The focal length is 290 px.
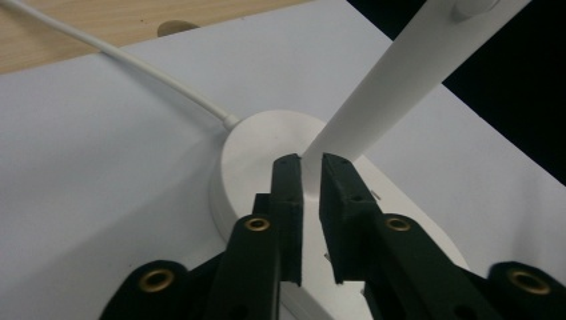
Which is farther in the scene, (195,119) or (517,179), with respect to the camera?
(517,179)

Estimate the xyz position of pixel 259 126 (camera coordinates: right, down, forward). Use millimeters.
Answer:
(-14, -20, 171)

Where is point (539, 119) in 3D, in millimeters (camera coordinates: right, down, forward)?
(389, -62, 436)

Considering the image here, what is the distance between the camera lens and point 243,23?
275 millimetres

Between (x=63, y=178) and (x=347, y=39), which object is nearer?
(x=63, y=178)

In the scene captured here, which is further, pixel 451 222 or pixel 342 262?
pixel 451 222

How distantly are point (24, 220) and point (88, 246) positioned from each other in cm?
2.9

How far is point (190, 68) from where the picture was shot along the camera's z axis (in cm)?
21.7

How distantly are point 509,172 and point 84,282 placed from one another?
39.5 centimetres

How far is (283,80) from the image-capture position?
0.253 meters

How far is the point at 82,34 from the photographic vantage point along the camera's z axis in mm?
191

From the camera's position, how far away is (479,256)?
0.760ft

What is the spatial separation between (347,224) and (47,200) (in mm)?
141

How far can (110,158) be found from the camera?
0.157m

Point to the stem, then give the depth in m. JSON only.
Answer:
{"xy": [399, 74], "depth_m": 0.099}

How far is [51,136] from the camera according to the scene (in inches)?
5.94

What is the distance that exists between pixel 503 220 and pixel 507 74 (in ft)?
0.915

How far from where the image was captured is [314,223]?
0.146 m
